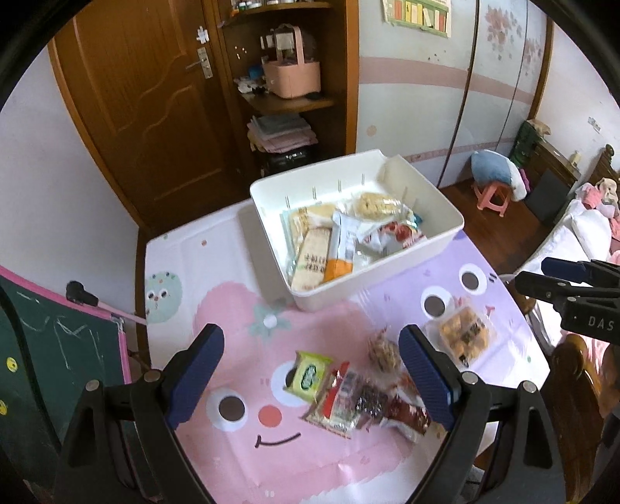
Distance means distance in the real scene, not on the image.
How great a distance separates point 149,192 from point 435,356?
166.6 cm

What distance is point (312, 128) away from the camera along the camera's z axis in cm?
106.4

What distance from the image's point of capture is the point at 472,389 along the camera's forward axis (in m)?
0.060

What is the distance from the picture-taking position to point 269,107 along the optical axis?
75.7 centimetres

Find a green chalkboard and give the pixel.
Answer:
(54,349)

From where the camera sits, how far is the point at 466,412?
0.168 ft

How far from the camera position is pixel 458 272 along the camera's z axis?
383 millimetres

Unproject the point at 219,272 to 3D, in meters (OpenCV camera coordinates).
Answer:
(-0.163, 0.018, 0.417)

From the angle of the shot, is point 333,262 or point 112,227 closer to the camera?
point 333,262

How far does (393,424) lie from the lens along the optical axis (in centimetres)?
25.1

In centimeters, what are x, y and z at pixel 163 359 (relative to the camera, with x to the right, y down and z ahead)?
(-24.9, 16.6, 33.0)

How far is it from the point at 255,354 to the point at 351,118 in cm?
85.8

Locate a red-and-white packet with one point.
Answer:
[337,403]

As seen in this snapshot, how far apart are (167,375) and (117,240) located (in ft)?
4.707

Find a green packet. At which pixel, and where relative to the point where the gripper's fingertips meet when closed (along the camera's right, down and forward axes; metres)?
(308, 375), offset (0.001, 0.118, 0.169)

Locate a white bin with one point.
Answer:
[391,270]

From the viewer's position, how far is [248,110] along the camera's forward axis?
3.706 ft

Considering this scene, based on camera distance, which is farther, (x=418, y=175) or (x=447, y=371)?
(x=418, y=175)

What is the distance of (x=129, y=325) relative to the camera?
0.900 metres

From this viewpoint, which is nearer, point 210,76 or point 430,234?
point 430,234

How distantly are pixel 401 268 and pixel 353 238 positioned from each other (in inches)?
3.70
